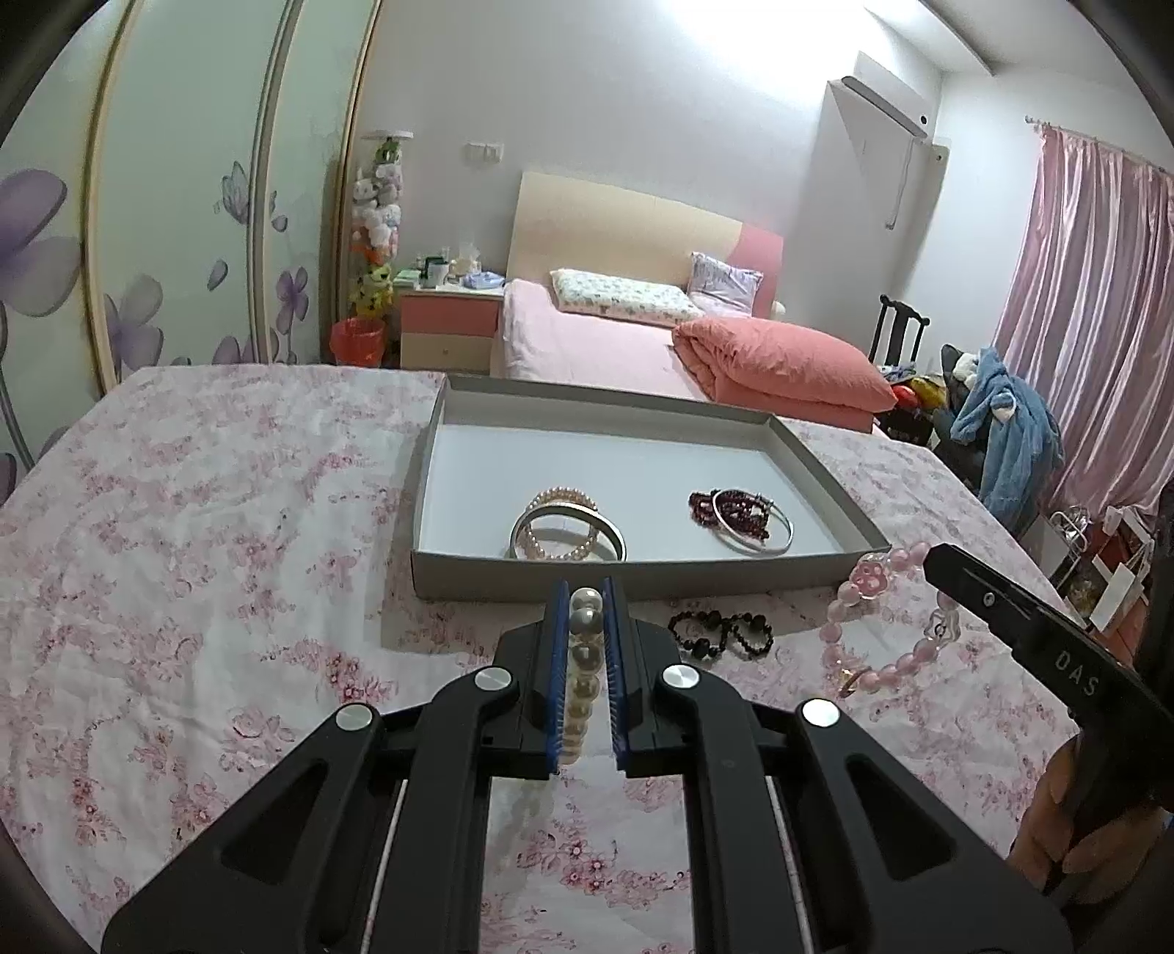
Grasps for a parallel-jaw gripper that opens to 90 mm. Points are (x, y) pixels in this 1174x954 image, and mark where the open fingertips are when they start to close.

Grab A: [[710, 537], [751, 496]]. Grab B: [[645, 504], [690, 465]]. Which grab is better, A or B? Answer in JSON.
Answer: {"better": "A", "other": "misses"}

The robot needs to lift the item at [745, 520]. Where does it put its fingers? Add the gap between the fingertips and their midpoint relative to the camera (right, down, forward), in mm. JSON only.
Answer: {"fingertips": [[711, 542], [754, 494]], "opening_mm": 89, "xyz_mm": [113, 29, 332]}

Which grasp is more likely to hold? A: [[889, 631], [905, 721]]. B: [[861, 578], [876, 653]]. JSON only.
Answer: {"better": "A", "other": "finger_hits_object"}

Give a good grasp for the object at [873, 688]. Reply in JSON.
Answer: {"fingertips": [[858, 647], [934, 679]]}

